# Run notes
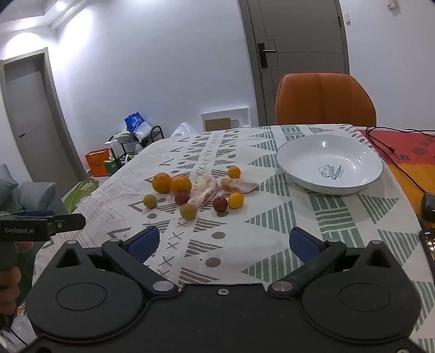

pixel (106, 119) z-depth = 2.0 metres
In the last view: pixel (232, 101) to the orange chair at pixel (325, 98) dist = 1.1 metres
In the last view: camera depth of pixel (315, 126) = 0.6 metres
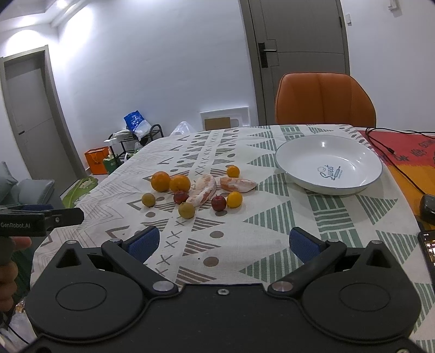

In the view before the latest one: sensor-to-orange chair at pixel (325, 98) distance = 0.8 metres
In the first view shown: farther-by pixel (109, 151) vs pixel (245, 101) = 0.4 metres
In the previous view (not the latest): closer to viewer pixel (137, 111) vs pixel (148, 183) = pixel (148, 183)
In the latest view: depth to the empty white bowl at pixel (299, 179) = 0.3 metres
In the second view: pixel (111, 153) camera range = 2.1 metres
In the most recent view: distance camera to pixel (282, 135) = 0.5 metres
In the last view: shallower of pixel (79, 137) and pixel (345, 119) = pixel (345, 119)
